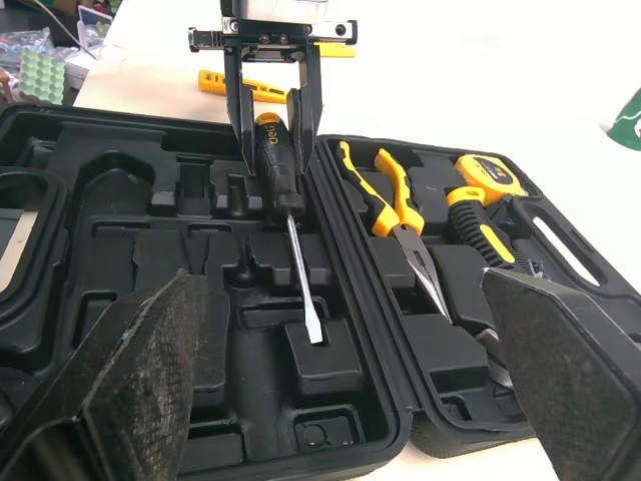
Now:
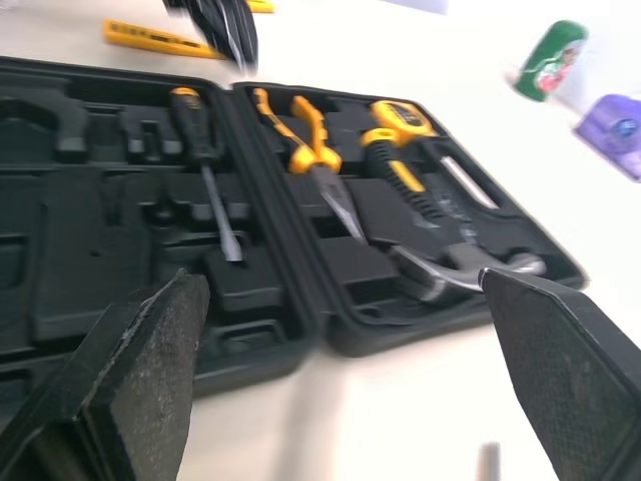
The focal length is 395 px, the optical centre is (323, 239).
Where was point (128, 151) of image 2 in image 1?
[215, 206]
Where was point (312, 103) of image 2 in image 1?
[396, 157]
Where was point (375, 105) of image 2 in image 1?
[461, 160]
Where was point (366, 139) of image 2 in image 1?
[451, 199]
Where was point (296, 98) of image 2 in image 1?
[380, 151]
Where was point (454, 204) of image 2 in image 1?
[549, 278]
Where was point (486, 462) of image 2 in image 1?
out of view
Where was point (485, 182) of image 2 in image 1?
[584, 252]
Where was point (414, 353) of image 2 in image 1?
[504, 456]
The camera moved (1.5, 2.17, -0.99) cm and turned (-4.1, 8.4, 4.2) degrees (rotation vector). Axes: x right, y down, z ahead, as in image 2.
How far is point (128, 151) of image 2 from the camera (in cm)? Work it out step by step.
Match in image 1: (215, 206)
Lens distortion: small
Corrected for the turn = (215, 206) rotated by (4.1, -8.4, -4.2) degrees = (145, 185)
Parallax in y = 185 - 151 = 34 px
Pixels from centre = 185 - 239 = -54 px
Depth = (focal length · move down - pixels from centre · move ahead) / parallax = (395 · 2.17 - (-54) · (-0.99)) / 34 = (857.15 - 53.46) / 34 = 803.69 / 34 = 23.6 cm
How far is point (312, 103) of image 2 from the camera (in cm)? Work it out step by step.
Match in image 1: (396, 157)
Lens distortion: small
Corrected for the turn = (396, 157) rotated by (4.1, -8.4, -4.2) degrees = (331, 125)
Parallax in y = 125 - 103 = 22 px
Pixels from centre = 125 - 239 = -114 px
Depth = (focal length · move down - pixels from centre · move ahead) / parallax = (395 · 2.17 - (-114) · (-0.99)) / 22 = (857.15 - 112.86) / 22 = 744.29 / 22 = 33.8 cm
